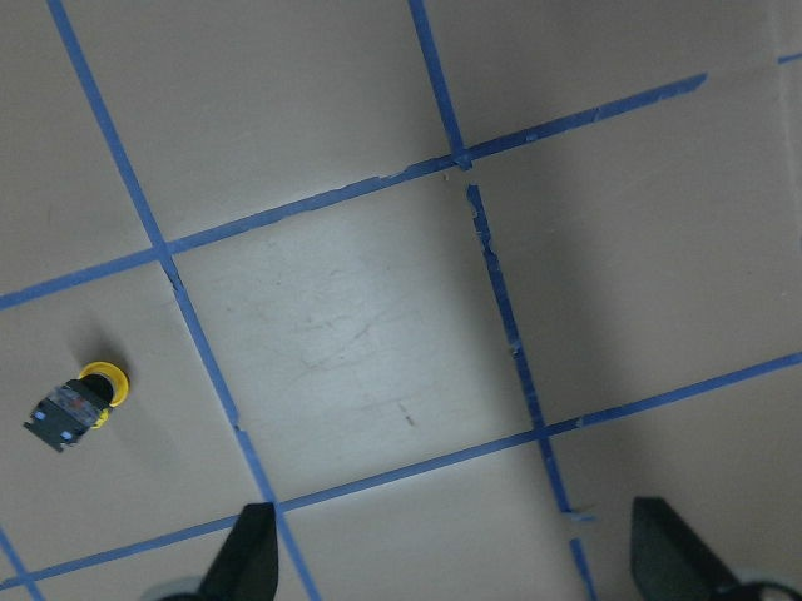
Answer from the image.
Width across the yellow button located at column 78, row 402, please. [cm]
4.0 centimetres
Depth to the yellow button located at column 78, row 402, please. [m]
0.415 metres
